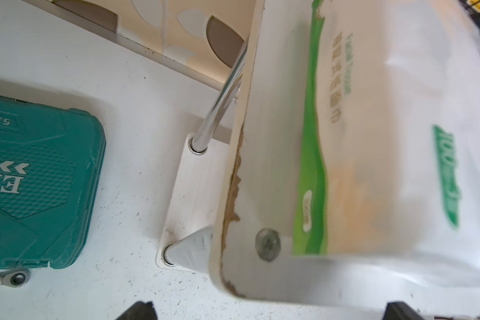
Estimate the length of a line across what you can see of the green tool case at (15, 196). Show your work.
Actual span ≈ 18.7 cm
Edges: (15, 100), (15, 267)
Apparent span = 267 − 100 = 167 px
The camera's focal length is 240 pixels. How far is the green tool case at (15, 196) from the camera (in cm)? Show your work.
Depth = focal length × actual span / apparent span = 240 × 18.7 / 167 = 26.9 cm
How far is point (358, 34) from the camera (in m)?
0.10
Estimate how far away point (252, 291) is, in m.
0.09
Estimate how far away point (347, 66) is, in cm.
9.4
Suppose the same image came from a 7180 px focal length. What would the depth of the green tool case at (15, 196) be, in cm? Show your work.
Depth = focal length × actual span / apparent span = 7180 × 18.7 / 167 = 804.0 cm
